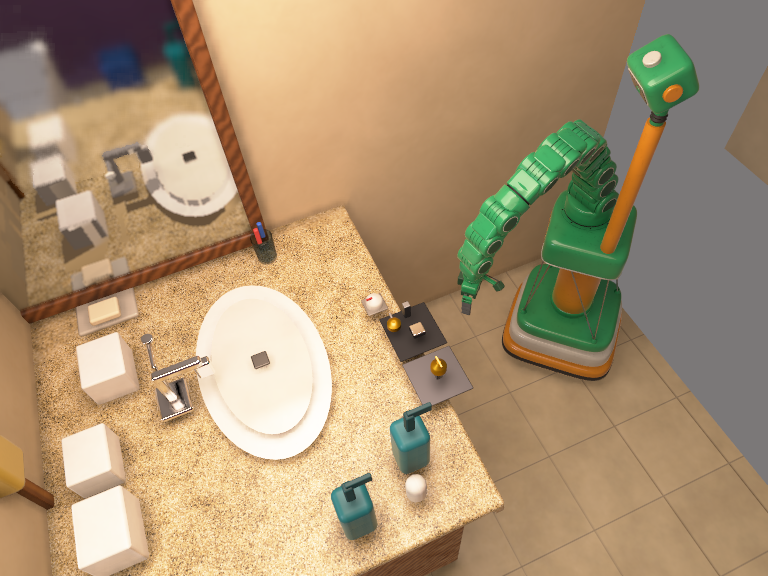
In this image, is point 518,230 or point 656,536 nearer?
point 656,536

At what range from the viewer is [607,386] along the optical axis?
274.7 centimetres

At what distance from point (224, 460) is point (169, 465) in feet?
0.519

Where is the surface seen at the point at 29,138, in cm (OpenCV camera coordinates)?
(-92.5, -39.0, 157.0)

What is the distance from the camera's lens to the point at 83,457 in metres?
1.635

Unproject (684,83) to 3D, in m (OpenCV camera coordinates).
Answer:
(0.741, -0.504, 1.483)

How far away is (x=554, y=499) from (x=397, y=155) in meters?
1.524

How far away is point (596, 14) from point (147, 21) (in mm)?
1479

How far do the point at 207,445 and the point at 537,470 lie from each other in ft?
4.721

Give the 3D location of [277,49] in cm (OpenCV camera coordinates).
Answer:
(-30.2, -67.6, 170.5)

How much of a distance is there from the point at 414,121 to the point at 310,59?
1.577 ft

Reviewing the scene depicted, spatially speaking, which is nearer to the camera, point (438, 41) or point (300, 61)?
point (300, 61)

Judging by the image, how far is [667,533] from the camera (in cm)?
236.8

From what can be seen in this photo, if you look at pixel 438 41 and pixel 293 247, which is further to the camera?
pixel 293 247

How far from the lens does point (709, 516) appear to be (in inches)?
94.36

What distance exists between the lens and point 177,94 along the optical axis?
1643 mm

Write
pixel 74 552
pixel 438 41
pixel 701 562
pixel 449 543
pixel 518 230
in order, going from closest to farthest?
pixel 74 552, pixel 438 41, pixel 449 543, pixel 701 562, pixel 518 230

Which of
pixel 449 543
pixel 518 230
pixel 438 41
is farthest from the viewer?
pixel 518 230

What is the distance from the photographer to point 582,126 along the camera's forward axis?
5.652 feet

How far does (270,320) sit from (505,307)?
1.464 m

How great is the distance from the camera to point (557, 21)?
203.7cm

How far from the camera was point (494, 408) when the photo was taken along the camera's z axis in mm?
2714

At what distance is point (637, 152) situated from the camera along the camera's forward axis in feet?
5.754
